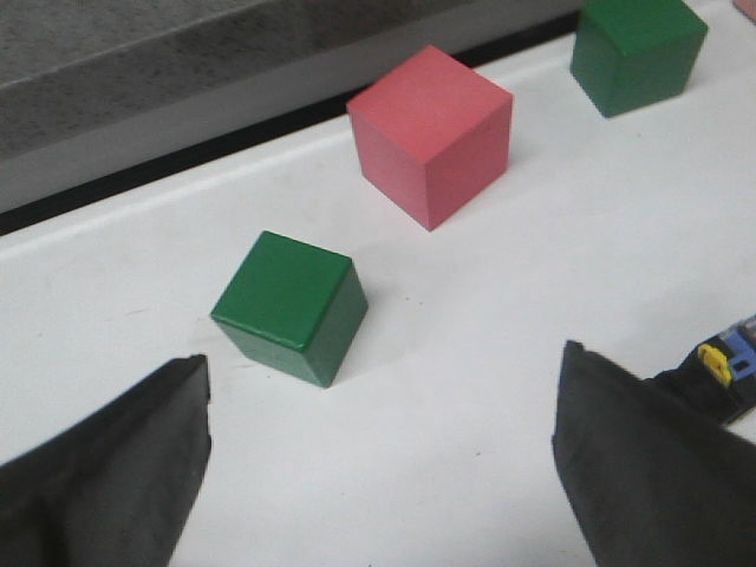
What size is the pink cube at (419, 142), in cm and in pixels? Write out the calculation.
Real size ≈ 8.7 cm
Endpoints: (371, 181), (492, 84)
Size in pixels = √((492 − 371)² + (181 − 84)²) = 155 px
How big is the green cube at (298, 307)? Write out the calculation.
Real size ≈ 6.5 cm
Endpoints: (234, 277), (354, 334)
Size in pixels = √((354 − 234)² + (334 − 277)²) = 133 px
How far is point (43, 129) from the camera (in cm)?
31.2
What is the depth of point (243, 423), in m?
0.281
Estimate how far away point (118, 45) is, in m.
0.290
